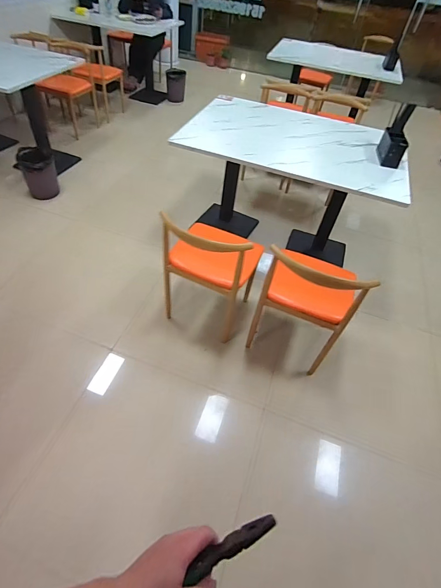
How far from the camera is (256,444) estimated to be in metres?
1.693

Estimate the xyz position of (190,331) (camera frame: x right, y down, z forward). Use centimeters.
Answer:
(-18.3, 22.1, 201.1)

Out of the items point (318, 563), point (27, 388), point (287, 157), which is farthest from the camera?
point (287, 157)

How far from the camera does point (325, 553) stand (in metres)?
1.545

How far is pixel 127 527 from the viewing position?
149.9 cm

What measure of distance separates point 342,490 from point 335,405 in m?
0.398

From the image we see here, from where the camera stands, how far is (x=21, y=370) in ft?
5.820

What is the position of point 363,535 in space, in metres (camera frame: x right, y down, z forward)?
(0.627, 1.062, 1.554)

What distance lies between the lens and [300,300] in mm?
2472

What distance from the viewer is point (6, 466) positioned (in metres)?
1.438

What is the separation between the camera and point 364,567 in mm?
1495

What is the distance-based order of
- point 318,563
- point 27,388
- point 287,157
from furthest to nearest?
point 287,157
point 27,388
point 318,563

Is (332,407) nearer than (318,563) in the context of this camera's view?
No

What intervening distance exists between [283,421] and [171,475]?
0.620m

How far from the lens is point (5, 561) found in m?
1.264

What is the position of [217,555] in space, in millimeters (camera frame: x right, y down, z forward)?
(-4, 318, 424)

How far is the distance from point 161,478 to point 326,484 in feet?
2.600

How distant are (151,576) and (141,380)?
1640 millimetres

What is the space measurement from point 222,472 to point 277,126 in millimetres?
2049

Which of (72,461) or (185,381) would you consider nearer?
(72,461)

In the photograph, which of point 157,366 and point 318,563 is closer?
point 318,563

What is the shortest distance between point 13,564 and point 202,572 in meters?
1.326

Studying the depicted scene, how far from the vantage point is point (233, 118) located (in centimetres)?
214.2
